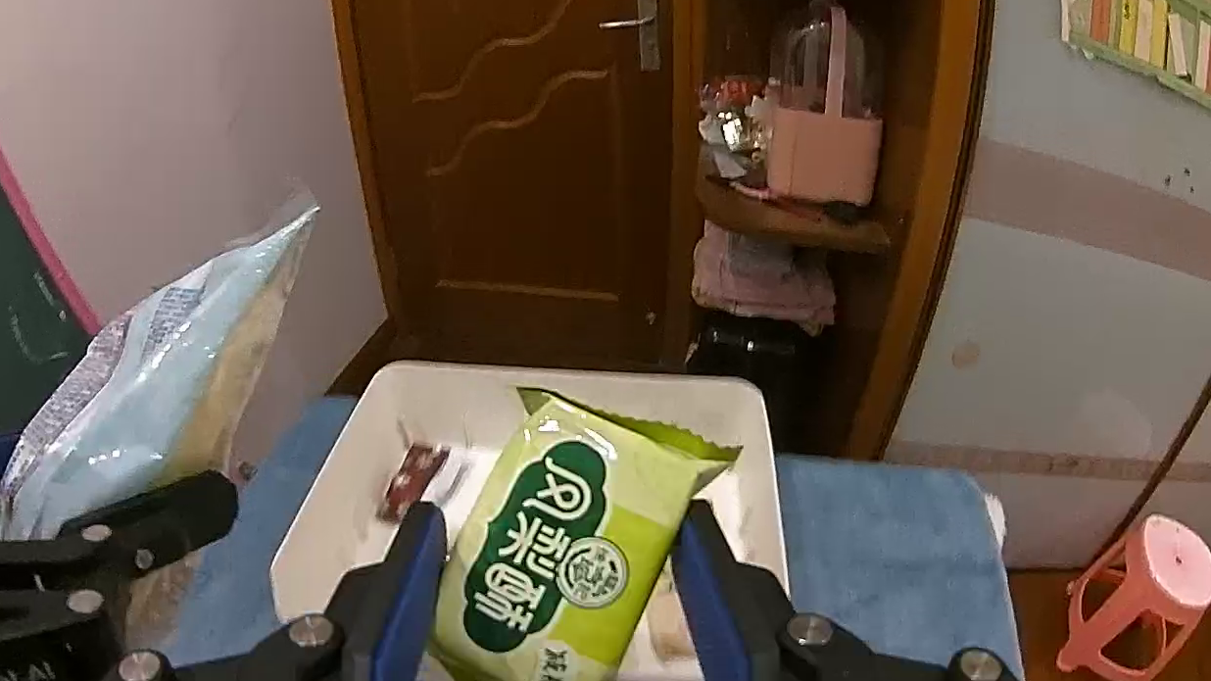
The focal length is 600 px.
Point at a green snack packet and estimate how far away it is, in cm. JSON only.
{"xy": [571, 557], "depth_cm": 10.9}
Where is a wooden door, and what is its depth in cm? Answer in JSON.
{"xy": [517, 8], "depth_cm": 122.1}
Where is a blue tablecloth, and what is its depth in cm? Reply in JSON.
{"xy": [880, 537], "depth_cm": 41.9}
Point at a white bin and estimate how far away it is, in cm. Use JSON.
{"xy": [767, 468], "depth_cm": 38.7}
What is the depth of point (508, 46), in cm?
128.2
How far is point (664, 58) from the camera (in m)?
1.214
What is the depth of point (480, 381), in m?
0.490
